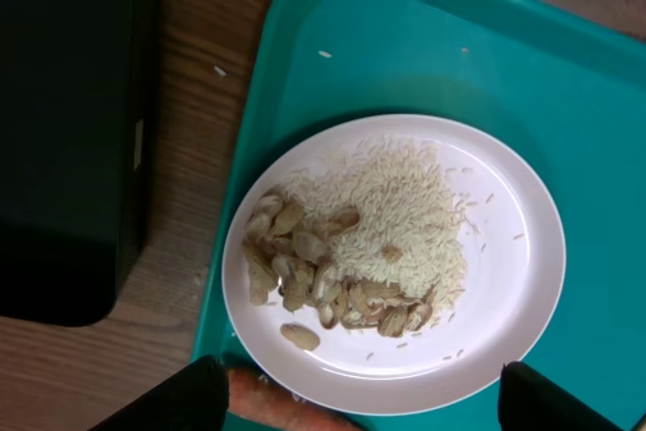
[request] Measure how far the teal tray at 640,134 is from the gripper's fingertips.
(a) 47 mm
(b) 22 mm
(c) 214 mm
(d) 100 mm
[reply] c
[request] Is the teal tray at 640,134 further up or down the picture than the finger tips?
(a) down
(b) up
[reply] b
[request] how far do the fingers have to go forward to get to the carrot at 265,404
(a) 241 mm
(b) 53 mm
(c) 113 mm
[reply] c
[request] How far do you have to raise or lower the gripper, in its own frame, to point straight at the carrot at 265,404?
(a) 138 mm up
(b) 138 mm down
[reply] b
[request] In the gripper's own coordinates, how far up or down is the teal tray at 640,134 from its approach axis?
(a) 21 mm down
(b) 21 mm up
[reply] b
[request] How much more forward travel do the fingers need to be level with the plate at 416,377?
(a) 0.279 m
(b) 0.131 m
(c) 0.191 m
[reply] b
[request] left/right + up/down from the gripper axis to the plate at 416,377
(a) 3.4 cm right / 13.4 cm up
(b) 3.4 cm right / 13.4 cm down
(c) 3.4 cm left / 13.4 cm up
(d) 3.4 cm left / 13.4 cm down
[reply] b
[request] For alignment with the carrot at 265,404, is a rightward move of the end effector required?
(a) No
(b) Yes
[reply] a
